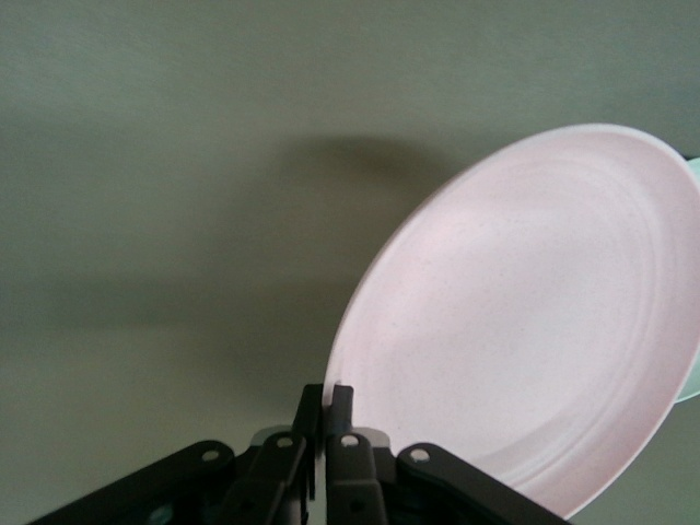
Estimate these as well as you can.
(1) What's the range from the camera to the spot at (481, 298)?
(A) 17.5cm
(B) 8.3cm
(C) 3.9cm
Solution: A
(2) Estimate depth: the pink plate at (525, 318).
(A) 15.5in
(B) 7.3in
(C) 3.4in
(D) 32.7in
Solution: B
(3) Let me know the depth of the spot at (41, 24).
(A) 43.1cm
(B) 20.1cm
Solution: B
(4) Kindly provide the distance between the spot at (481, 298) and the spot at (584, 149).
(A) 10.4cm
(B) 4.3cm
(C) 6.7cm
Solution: C
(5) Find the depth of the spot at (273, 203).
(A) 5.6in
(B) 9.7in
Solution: B
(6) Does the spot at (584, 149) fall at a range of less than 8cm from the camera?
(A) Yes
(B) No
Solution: B
